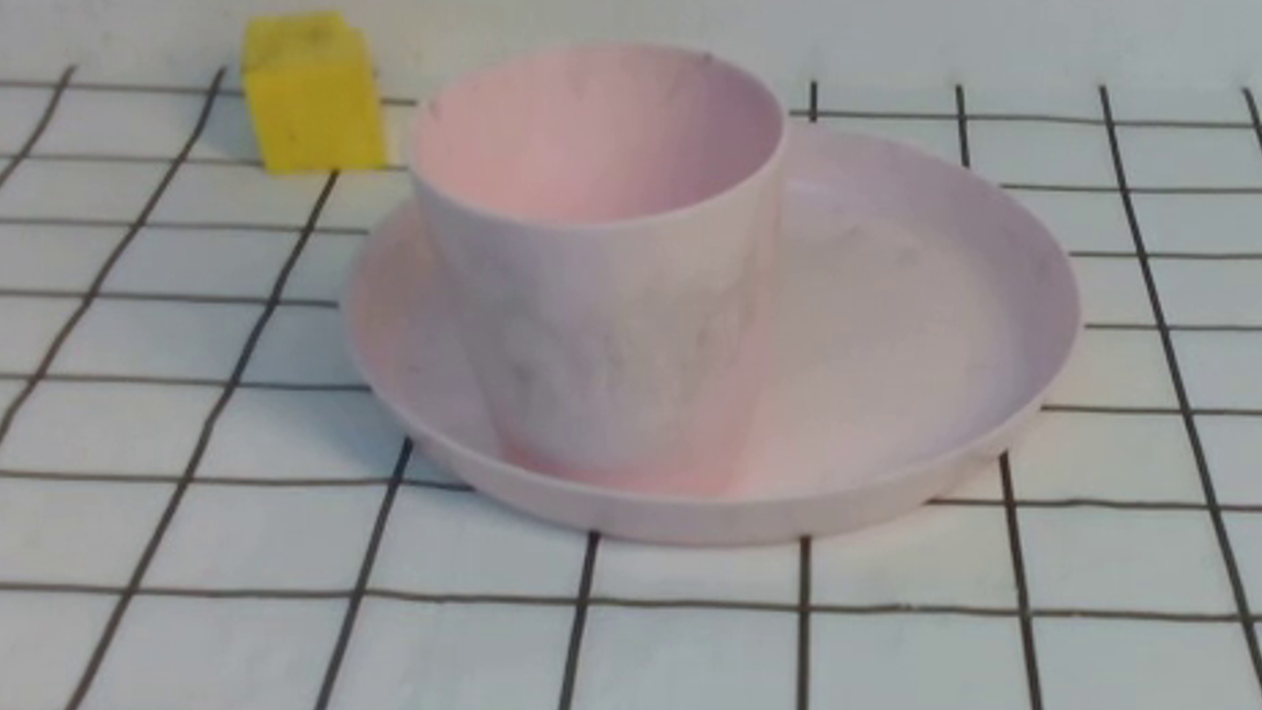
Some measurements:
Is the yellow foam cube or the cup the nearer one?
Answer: cup
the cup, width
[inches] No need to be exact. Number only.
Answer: 3
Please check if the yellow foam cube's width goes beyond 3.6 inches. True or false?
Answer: False.
